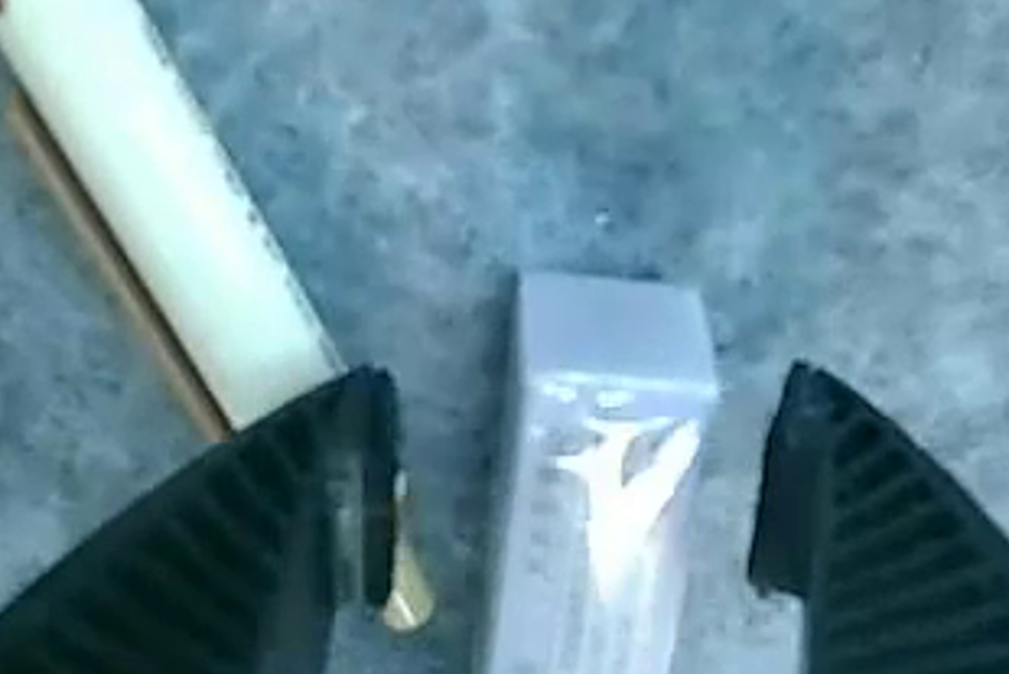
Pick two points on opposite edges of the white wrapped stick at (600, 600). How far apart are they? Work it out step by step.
Real size ~ 1.6 cm
Opposite edges: (488, 589), (679, 608)
Size in pixels = sqrt((679 - 488)**2 + (608 - 589)**2) = 192 px
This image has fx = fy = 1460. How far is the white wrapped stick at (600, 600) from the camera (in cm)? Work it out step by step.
Depth = focal length * real size / size in pixels = 1460 * 1.6 / 192 = 12.2 cm
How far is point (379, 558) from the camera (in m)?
0.121
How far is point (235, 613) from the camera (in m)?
0.097
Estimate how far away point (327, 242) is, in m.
0.130
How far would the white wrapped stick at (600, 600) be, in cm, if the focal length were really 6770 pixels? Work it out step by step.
Depth = focal length * real size / size in pixels = 6770 * 1.6 / 192 = 56.4 cm
